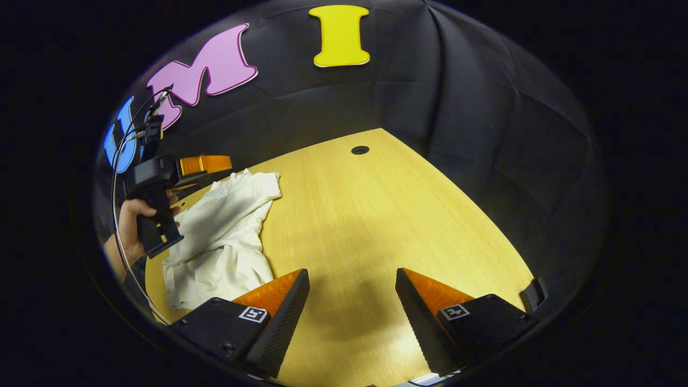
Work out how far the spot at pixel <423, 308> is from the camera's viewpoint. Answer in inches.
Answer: 3.0 in.
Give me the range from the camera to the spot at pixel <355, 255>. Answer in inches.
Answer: 10.3 in.
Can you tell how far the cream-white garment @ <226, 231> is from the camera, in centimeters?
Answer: 33.0 cm.
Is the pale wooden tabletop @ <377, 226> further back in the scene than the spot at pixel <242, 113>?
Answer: No.
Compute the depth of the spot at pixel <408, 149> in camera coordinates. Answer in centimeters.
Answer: 45.9 cm.
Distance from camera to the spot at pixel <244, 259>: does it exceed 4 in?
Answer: Yes.
